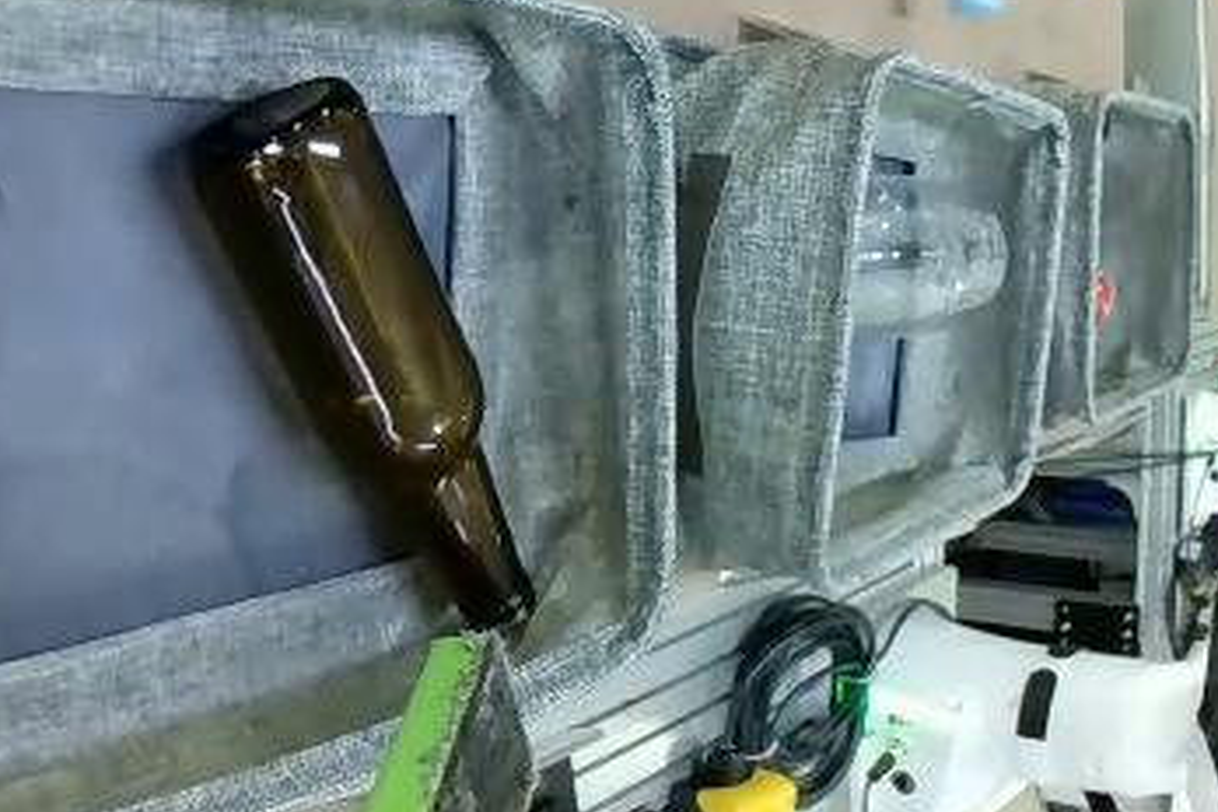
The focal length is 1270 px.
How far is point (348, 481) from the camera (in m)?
0.420
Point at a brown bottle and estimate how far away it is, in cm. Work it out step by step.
Position in the image: (365, 341)
Edges: (301, 399), (461, 327)
Apparent size = √((461 - 301)² + (399 - 327)²) = 175 px
Actual size ≈ 5.5 cm
Depth = focal length × actual size / apparent size = 1270 × 5.5 / 175 = 39.9 cm
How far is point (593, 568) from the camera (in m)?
0.456
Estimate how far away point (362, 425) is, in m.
0.386
